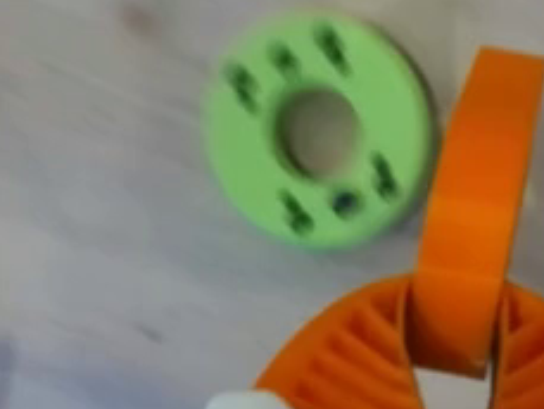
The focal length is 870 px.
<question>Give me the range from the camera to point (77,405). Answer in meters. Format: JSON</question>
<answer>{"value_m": 0.405}</answer>
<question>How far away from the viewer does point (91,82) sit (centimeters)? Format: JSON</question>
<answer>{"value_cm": 39.4}</answer>
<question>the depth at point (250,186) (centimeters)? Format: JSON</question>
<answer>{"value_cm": 35.6}</answer>
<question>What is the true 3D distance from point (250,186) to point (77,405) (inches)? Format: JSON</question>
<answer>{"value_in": 5.3}</answer>
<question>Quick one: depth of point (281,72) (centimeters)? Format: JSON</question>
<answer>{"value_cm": 34.9}</answer>
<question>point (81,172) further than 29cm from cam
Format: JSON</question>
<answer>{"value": true}</answer>
